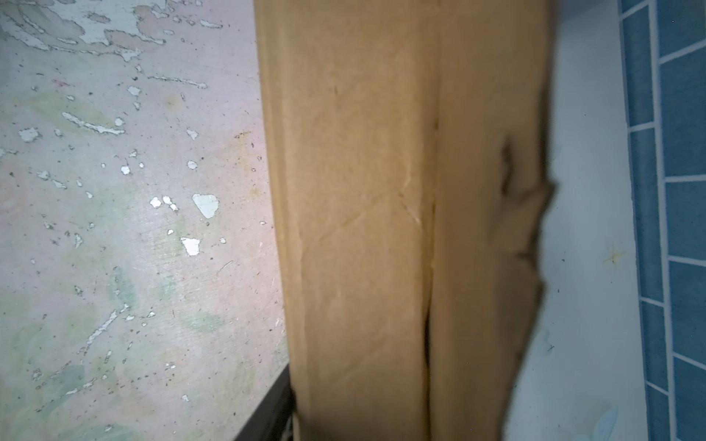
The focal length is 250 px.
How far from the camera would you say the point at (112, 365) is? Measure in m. 0.209 m
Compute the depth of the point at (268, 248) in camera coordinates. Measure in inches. 8.9 in
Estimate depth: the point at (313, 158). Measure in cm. 6.0 cm
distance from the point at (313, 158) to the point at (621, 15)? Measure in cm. 46.5 cm
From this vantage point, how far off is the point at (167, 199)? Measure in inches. 8.1 in
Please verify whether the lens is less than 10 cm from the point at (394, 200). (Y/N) Y
